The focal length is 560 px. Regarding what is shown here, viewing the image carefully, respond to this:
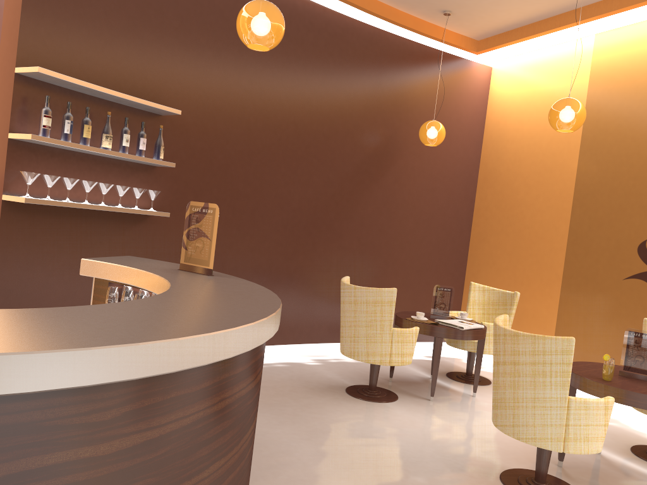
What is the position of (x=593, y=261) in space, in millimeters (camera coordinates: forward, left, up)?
(5867, -2828, -195)

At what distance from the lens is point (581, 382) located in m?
3.69

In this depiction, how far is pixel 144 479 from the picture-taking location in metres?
1.63

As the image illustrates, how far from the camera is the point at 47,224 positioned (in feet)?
13.6

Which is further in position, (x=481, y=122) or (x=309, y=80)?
(x=481, y=122)

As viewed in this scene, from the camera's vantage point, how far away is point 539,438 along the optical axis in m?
3.20

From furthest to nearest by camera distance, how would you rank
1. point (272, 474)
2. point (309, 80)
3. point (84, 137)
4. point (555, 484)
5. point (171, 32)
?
point (309, 80) → point (171, 32) → point (84, 137) → point (555, 484) → point (272, 474)

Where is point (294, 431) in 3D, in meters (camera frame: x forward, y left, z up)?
(3.95, 0.21, -1.33)

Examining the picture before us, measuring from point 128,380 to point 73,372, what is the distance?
0.16 m

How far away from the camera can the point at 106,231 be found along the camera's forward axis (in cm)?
457

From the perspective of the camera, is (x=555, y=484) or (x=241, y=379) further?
(x=555, y=484)

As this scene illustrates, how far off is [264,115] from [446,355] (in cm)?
374

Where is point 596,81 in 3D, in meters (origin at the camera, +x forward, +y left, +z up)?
(6.03, -2.94, 1.74)

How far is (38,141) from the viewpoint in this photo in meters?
3.82

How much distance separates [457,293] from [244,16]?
5153 mm

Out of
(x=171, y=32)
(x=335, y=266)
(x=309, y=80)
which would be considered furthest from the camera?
(x=335, y=266)

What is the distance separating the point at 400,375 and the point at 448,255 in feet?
6.94

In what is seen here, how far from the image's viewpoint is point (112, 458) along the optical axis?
5.03 feet

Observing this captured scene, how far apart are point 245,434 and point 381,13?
5320mm

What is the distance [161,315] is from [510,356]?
2.22 meters

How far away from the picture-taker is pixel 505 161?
23.2 feet

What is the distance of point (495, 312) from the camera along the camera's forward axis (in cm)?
621

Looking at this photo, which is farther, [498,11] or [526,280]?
[526,280]
